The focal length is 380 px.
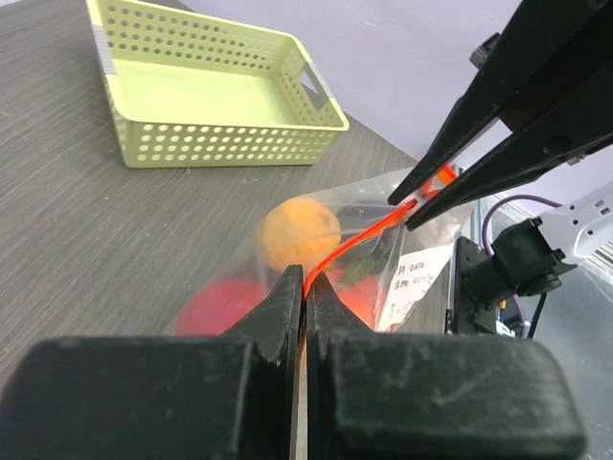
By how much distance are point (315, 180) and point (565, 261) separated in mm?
333

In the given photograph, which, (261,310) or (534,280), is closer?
(261,310)

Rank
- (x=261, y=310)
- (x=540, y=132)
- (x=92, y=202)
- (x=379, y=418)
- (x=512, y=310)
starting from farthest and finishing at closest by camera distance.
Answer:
1. (x=512, y=310)
2. (x=92, y=202)
3. (x=540, y=132)
4. (x=261, y=310)
5. (x=379, y=418)

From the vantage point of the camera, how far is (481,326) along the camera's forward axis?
52.2 centimetres

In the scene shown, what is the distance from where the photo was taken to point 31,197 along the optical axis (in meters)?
0.354

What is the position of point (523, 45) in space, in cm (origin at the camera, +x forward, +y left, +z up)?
(13.7, -8.0, 6.9)

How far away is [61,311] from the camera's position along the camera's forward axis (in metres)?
0.313

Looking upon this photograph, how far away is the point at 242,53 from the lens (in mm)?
574

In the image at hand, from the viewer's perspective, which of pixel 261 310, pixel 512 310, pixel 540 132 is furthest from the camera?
pixel 512 310

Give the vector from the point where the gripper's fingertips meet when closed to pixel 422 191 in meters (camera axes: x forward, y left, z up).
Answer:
(0.045, -0.062, 0.038)

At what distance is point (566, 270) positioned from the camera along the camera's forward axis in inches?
18.05

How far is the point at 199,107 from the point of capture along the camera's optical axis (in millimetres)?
522

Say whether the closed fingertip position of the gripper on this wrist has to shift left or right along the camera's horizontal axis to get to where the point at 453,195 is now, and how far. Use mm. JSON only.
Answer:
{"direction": "right", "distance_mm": 72}

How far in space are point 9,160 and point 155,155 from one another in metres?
0.135

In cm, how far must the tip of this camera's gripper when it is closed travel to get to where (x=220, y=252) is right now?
28.2

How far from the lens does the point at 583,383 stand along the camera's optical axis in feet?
1.876

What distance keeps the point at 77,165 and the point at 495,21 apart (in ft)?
2.099

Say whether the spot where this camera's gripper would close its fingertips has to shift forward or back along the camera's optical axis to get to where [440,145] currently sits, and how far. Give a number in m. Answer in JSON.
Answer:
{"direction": "forward", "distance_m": 0.024}

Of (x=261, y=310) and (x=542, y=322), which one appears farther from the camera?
(x=542, y=322)

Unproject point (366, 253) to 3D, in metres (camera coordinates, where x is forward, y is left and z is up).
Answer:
(0.200, -0.032, -0.011)

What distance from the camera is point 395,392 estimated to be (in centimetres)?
3.1

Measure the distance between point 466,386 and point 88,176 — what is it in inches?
17.40

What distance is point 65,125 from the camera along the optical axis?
0.415 metres

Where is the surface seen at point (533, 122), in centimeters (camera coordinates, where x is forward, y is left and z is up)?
(14.7, -9.0, 4.3)

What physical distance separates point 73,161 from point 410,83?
22.45 inches

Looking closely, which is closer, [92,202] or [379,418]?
[379,418]

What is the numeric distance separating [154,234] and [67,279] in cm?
9.1
